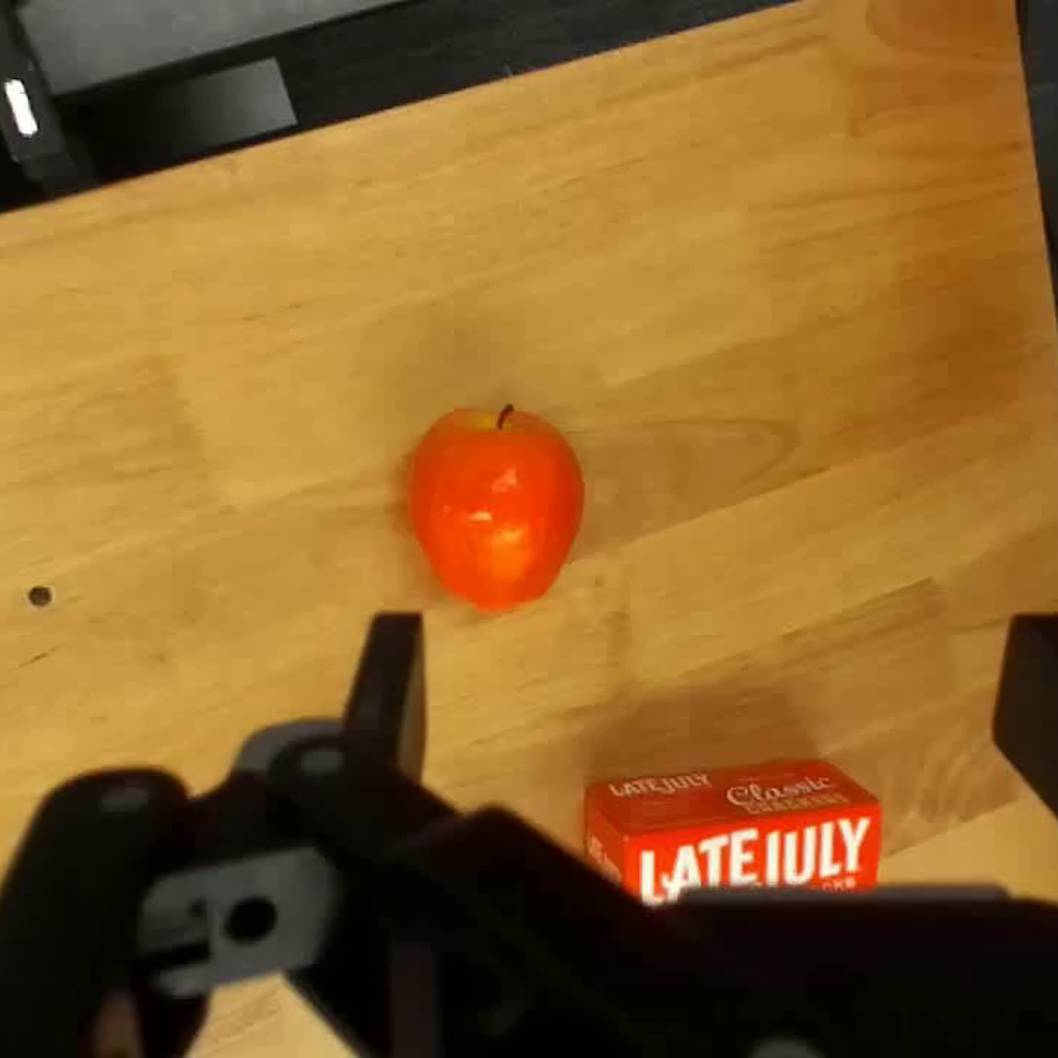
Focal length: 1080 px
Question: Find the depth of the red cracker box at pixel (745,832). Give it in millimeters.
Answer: ~508 mm

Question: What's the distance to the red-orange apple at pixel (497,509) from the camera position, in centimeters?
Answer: ~43.4 cm

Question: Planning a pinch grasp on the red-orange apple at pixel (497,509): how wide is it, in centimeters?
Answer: ~8.0 cm

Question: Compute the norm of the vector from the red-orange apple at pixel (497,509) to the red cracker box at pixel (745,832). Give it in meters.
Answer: ~0.203 m

